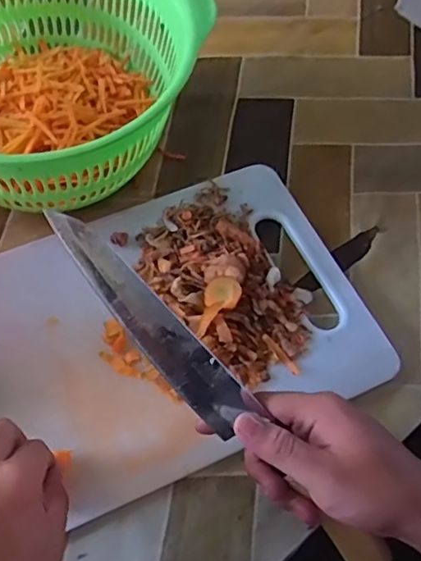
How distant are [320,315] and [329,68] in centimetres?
26.4

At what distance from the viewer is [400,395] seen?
1.299ft

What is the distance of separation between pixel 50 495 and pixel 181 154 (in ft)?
0.975

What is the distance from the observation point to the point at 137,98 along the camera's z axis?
45.1 centimetres

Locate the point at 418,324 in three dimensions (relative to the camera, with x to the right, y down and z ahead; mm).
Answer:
(151, 32, 425)

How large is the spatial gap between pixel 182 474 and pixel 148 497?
0.083ft

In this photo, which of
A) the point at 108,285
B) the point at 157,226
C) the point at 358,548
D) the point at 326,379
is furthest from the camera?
the point at 157,226

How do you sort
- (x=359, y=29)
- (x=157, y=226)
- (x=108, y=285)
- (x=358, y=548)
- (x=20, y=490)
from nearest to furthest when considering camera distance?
(x=20, y=490) < (x=108, y=285) < (x=358, y=548) < (x=157, y=226) < (x=359, y=29)

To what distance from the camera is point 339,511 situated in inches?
11.81

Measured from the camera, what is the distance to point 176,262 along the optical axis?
41.5 cm

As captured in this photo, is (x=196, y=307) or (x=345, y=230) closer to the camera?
(x=196, y=307)

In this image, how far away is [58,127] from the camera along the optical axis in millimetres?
416

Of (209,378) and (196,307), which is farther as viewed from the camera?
(196,307)

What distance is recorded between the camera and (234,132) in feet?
1.641

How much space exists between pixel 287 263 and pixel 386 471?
186 mm

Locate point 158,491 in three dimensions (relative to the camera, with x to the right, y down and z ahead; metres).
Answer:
(-0.033, 0.133, 0.353)

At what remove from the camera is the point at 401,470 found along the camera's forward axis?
307mm

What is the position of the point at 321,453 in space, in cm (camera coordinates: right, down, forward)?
(5.8, 9.2, 30.2)

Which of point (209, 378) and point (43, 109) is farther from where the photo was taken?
point (43, 109)

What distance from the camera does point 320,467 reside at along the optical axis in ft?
0.977

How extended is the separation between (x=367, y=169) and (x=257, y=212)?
0.370 ft

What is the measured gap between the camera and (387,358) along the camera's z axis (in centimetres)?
40.0

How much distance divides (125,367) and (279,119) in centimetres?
27.0
